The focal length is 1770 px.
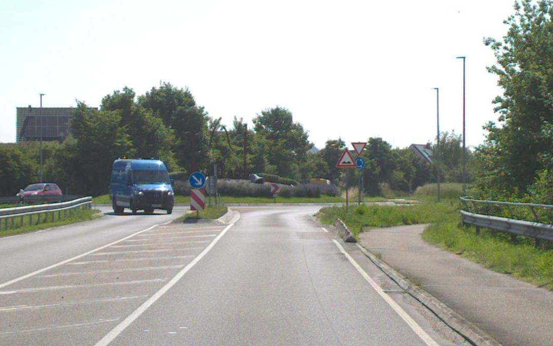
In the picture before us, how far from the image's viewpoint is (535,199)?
4218 centimetres

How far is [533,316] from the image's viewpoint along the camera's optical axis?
64.5 feet

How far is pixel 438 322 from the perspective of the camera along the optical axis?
20006 mm

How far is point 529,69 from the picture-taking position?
52496mm

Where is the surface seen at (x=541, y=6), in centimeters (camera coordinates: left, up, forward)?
(-787, 489, 5243)

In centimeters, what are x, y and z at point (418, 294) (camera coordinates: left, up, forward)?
(-204, -173, 2526)

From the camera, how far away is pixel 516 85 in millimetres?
47933

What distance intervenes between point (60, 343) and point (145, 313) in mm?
4047

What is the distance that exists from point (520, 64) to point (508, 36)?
2.23 metres

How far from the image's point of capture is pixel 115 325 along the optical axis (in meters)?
19.4

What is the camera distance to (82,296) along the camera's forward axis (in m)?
24.0

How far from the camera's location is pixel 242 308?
22249 mm

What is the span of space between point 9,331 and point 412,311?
5.69 metres

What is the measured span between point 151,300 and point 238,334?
5.29 m

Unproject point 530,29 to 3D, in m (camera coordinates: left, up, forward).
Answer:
(-7.20, 4.06, 50.18)

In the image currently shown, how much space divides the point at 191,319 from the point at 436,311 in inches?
132

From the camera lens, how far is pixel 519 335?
17.3 metres
